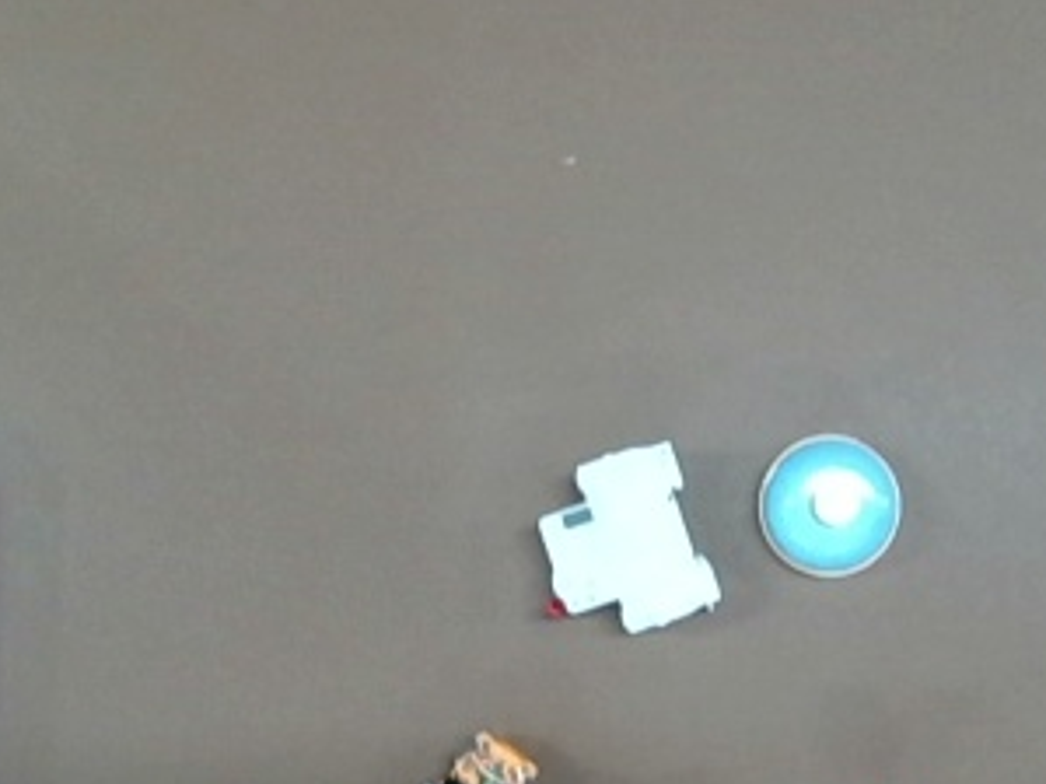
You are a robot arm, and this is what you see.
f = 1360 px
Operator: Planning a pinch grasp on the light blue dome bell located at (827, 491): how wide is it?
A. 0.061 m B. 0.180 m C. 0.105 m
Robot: A
